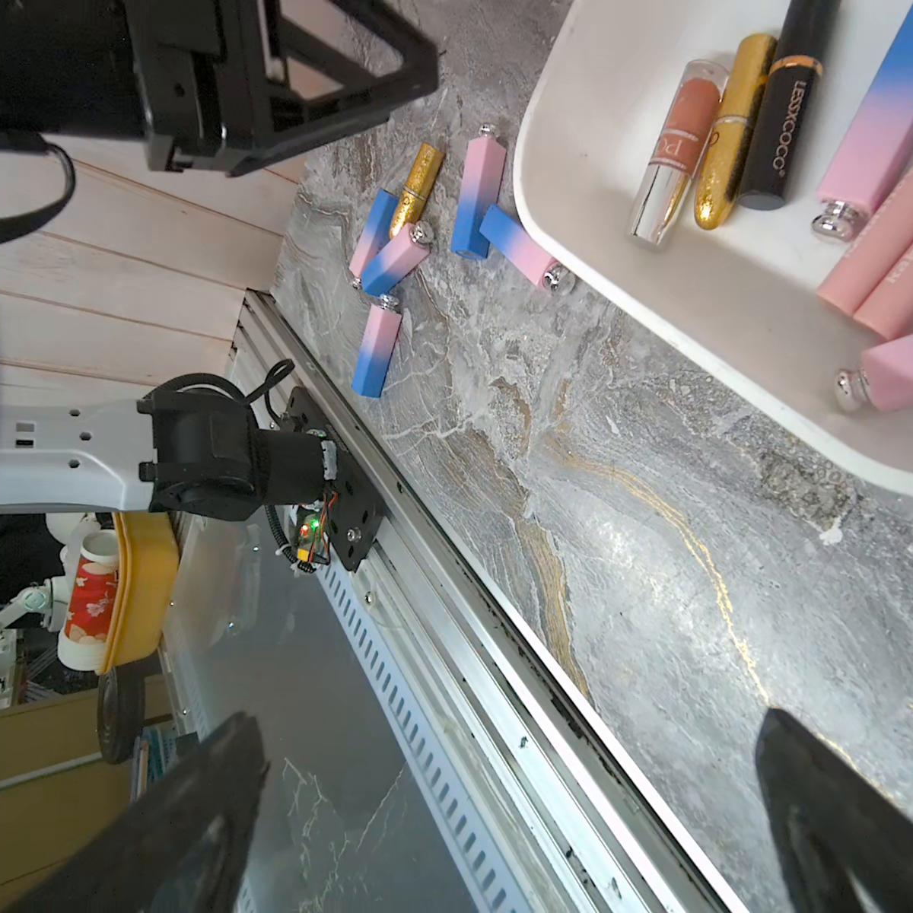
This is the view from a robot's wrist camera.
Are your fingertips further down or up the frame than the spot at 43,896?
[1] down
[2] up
[2] up
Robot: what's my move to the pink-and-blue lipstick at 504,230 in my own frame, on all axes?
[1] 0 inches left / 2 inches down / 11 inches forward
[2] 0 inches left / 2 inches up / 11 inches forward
[2] 0 inches left / 2 inches up / 11 inches forward
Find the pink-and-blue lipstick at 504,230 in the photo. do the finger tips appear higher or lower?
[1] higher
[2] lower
[2] lower
